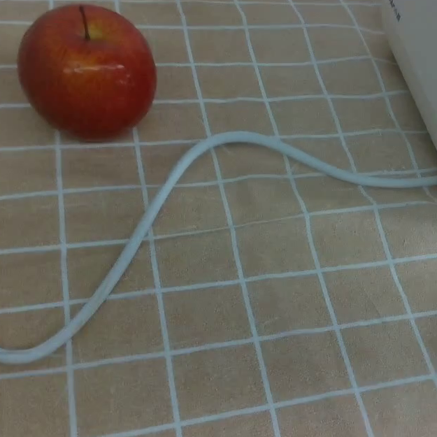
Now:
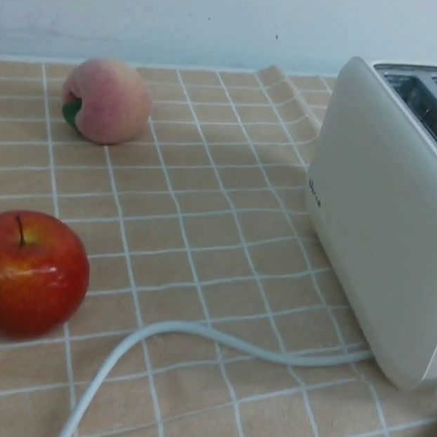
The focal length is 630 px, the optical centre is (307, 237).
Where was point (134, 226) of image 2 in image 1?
[199, 36]
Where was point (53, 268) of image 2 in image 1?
[120, 65]
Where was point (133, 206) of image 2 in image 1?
[197, 15]
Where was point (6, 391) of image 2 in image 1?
[79, 189]
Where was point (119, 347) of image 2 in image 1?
[189, 154]
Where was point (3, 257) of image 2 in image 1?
[69, 50]
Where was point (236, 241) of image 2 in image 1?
[306, 58]
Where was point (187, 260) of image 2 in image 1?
[255, 75]
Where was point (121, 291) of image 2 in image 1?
[188, 102]
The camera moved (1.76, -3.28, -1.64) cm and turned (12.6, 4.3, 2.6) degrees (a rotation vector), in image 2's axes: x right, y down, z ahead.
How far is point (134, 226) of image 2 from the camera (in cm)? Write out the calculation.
In image 1: (199, 36)
Lens distortion: small
Without the rotation = (199, 36) rotated by (-12.6, -4.3, -2.6) degrees = (150, 185)
Parallax in y = 185 - 226 = -41 px
Pixels from centre = 185 - 237 = -52 px
Depth = (focal length * move down - pixels from centre * move ahead) / parallax = (630 * (-3.28) - (-52) * (-1.64)) / (-41) = (-2066.4 - 85.28) / (-41) = -2151.68 / (-41) = 52.5 cm
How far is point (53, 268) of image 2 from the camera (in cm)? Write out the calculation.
In image 1: (120, 65)
Lens distortion: small
Without the rotation = (120, 65) rotated by (-12.6, -4.3, -2.6) degrees = (70, 215)
Parallax in y = 215 - 268 = -53 px
Pixels from centre = 215 - 237 = -22 px
Depth = (focal length * move down - pixels from centre * move ahead) / parallax = (630 * (-3.28) - (-22) * (-1.64)) / (-53) = (-2066.4 - 36.08) / (-53) = -2102.48 / (-53) = 39.7 cm
